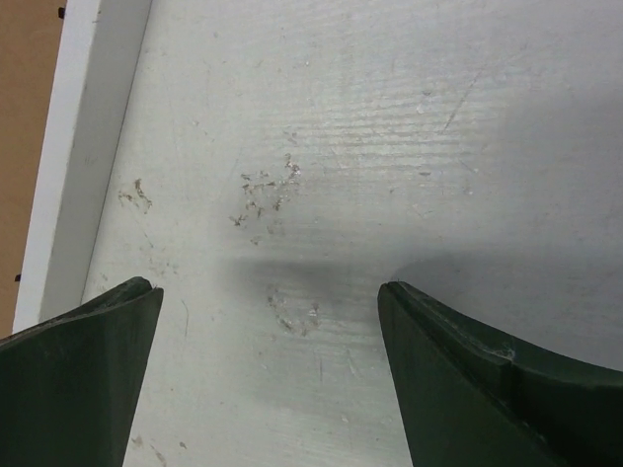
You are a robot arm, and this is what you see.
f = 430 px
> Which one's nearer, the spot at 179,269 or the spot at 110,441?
The spot at 110,441
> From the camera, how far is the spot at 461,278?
Roughly 14.6 cm
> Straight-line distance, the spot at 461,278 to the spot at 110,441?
Roughly 11.6 cm
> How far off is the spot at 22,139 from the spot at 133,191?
Roughly 7.1 cm
